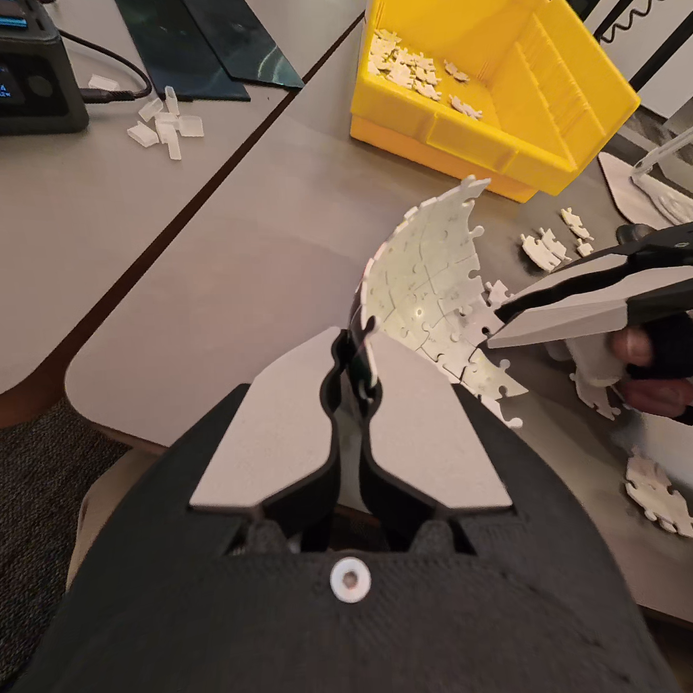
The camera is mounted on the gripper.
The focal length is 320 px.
[request] Which is the far one, the spot at pixel (x=105, y=83) or the spot at pixel (x=499, y=388)?
[reply] The spot at pixel (x=105, y=83).
[request] Checking: how far is the spot at pixel (x=620, y=141) from my camera right now?
[reply] About 54.0 cm.
[request] Please tell me the depth of the spot at pixel (x=215, y=154) as seen from the camera.
[reply] About 24.7 cm.
[request] What's the distance between the spot at pixel (x=620, y=141) and the spot at pixel (x=215, y=154)?
[reply] About 65.7 cm.
[request] Estimate how far the spot at pixel (x=168, y=274) lies from the spot at pixel (x=281, y=312) in the physical scene.
[reply] About 6.1 cm.
[request] depth from camera for the spot at pixel (x=168, y=274)
[reply] About 17.5 cm.
[request] Would you say the spot at pixel (x=106, y=430) lies more than 10 cm from where the camera is? Yes or no?
[reply] Yes.
[request] Distance of the spot at pixel (x=281, y=312) from the lens?
[reply] About 18.5 cm.
